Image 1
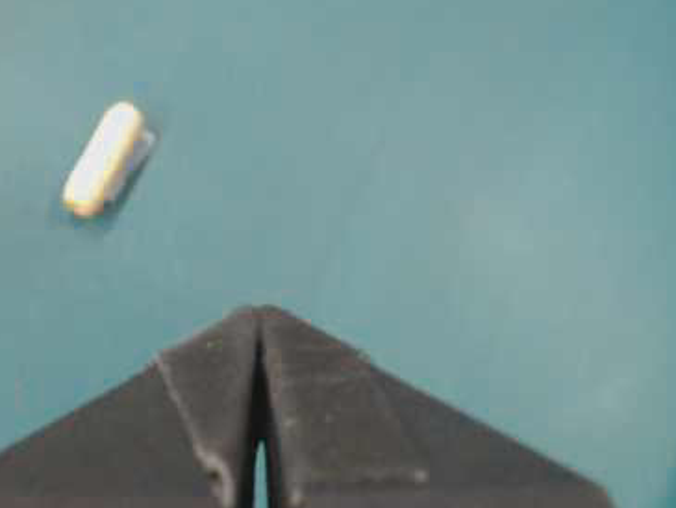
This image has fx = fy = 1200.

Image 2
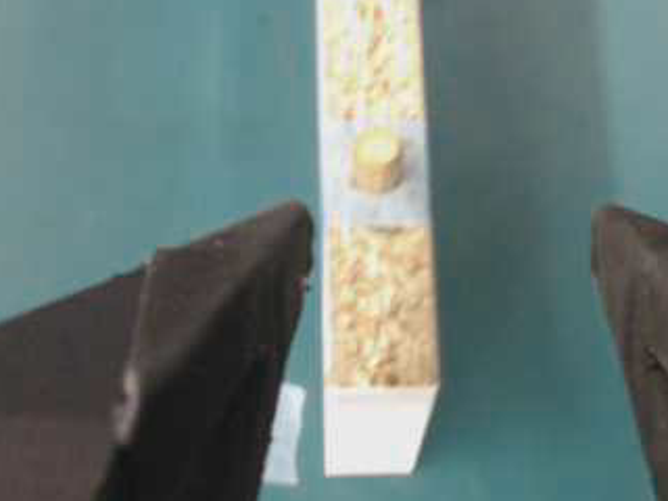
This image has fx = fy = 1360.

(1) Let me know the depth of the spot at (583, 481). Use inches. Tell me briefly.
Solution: 8.9 inches, roughly.
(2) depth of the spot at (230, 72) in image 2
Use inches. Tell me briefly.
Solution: Approximately 10.1 inches.
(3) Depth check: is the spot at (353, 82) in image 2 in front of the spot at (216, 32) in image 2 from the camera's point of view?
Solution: yes
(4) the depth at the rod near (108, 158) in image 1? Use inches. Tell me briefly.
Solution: About 9.0 inches.
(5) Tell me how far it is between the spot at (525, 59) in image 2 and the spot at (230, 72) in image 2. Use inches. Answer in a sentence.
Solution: It's about 2.2 inches.
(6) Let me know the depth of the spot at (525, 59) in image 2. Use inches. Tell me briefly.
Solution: 10.2 inches.
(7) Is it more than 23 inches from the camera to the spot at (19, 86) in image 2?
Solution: no
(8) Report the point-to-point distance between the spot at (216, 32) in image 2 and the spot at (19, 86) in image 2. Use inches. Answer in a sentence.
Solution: I get 1.5 inches.
